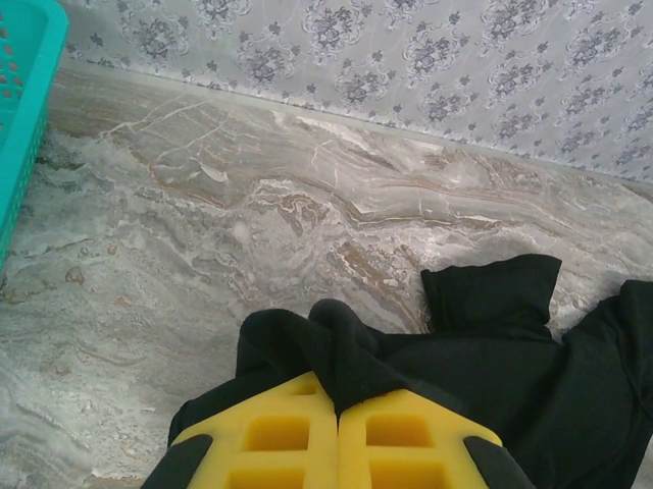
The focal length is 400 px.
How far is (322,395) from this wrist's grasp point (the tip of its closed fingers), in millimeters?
17

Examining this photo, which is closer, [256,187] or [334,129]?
[256,187]

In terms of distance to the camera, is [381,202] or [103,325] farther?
[381,202]

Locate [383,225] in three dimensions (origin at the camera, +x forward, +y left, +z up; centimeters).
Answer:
(44.3, -5.7, 2.1)

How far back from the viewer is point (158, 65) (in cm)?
44.0

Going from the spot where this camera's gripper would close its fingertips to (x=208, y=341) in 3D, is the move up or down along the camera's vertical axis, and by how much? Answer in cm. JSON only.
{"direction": "down", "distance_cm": 4.5}

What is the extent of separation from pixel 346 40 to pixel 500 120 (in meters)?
0.250

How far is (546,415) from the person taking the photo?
34.6 centimetres

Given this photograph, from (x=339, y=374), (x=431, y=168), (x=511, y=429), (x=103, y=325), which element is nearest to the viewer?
(x=339, y=374)

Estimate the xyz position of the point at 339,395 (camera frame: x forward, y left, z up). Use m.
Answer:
(0.075, -0.001, -0.028)

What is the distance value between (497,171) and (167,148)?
42.1cm

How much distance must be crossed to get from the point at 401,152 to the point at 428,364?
10.76 inches

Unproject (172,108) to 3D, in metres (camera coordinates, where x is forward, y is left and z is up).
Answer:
(0.422, 0.168, 0.145)

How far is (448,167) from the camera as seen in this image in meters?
0.520

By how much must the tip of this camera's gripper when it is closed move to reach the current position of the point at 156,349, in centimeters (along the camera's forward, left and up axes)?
(22.1, 13.9, -4.8)

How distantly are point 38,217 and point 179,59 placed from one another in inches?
8.81

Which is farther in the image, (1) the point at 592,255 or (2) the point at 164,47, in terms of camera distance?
(1) the point at 592,255

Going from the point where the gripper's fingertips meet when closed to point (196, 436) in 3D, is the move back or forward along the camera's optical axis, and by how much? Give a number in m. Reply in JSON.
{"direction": "back", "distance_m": 0.030}

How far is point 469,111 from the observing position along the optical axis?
1.724 feet

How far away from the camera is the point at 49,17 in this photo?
0.291 meters

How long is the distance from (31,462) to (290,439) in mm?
288

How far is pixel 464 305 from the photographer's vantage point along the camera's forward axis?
403 mm

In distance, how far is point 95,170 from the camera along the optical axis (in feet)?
1.188

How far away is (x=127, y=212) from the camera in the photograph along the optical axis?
13.98 inches

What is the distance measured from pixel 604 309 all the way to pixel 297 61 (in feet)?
1.516

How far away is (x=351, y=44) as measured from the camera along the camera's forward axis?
0.430m

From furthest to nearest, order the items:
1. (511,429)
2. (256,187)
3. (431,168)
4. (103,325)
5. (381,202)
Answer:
(431,168), (381,202), (256,187), (511,429), (103,325)
